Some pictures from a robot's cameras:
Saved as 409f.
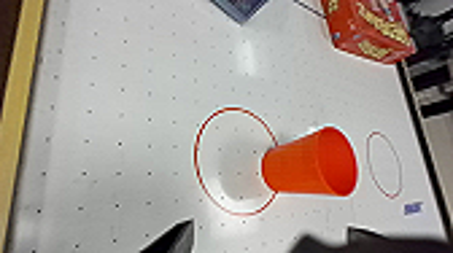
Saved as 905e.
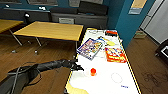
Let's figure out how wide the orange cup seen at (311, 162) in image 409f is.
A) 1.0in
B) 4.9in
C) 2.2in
C

